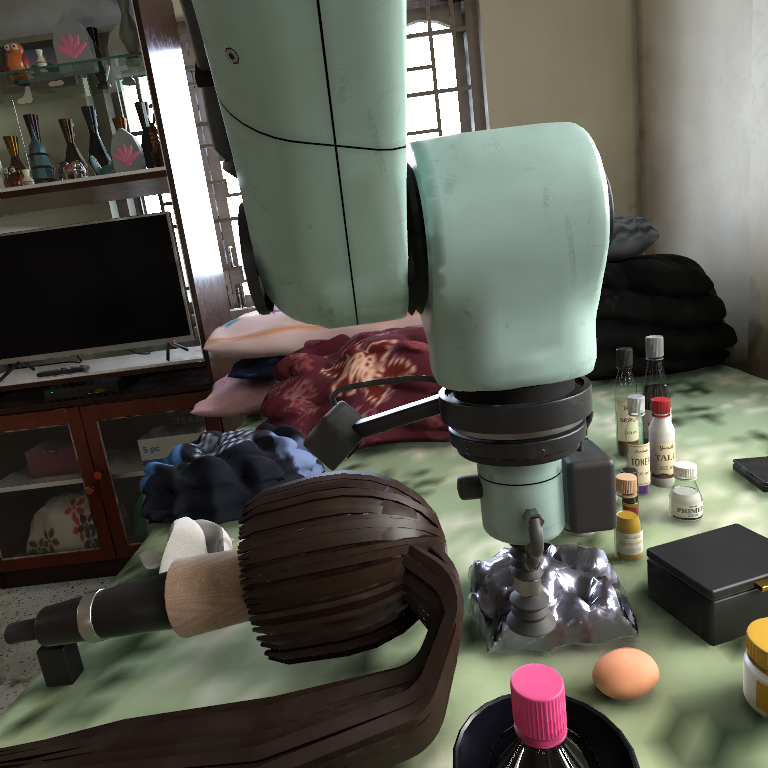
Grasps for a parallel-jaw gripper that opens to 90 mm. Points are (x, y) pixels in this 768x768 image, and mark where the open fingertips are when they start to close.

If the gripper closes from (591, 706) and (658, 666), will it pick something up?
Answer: Yes

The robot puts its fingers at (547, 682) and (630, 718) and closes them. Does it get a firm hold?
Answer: No

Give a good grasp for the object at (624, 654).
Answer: [[583, 673], [671, 702]]

